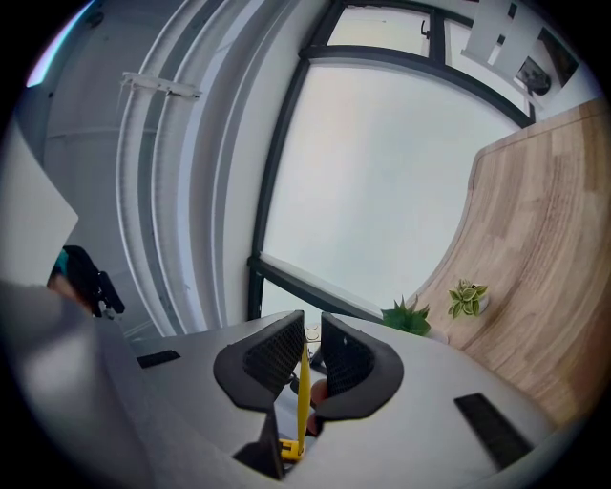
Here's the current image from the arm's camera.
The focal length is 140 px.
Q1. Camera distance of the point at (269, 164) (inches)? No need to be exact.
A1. 34 inches

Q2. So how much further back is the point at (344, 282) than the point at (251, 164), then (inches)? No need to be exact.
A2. 8 inches

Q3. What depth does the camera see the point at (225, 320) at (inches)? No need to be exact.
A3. 45 inches

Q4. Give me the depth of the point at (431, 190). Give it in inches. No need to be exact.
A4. 25 inches

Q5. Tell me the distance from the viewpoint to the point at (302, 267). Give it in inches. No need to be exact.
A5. 42 inches

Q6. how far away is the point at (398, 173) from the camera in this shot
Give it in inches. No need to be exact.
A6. 26 inches

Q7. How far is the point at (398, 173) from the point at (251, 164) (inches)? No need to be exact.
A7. 33 inches

